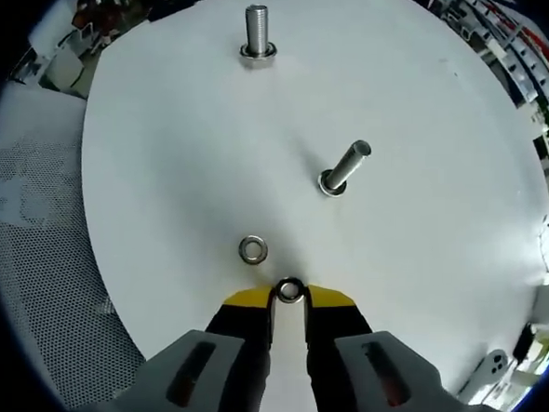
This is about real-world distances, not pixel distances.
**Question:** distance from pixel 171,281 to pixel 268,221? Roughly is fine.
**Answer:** Approximately 86 mm.

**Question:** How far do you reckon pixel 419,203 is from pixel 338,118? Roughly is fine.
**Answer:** Approximately 103 mm.

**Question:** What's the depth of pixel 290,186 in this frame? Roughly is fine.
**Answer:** Approximately 139 mm.

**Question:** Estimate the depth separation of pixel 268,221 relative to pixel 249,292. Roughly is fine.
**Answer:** Approximately 35 mm.

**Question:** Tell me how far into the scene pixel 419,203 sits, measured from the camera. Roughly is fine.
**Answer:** Approximately 138 mm.

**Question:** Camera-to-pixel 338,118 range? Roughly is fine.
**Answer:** Approximately 151 mm.

